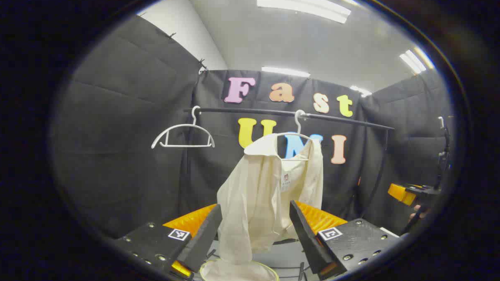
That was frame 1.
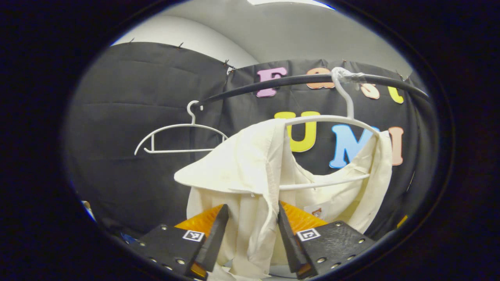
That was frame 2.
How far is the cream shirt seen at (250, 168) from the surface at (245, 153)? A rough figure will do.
About 15 mm, straight-line.
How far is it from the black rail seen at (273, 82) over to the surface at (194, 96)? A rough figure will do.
roughly 968 mm
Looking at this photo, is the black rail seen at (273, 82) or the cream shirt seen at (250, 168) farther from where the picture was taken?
That's the black rail.
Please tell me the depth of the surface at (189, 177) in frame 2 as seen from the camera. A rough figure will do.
Somewhere near 98 mm.
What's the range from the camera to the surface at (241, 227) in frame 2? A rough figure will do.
Estimated at 107 mm.
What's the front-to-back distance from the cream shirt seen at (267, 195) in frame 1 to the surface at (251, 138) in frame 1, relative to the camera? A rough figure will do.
Around 844 mm, I think.
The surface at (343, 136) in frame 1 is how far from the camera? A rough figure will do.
Around 1069 mm.
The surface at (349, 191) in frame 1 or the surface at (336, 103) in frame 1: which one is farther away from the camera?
That would be the surface at (336, 103) in frame 1.
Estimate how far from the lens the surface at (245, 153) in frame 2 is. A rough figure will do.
Looks like 102 mm.
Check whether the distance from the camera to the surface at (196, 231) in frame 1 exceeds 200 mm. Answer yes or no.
No
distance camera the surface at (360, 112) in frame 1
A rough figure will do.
Depth: 1077 mm.
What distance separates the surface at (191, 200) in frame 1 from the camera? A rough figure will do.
Somewhere near 1133 mm.
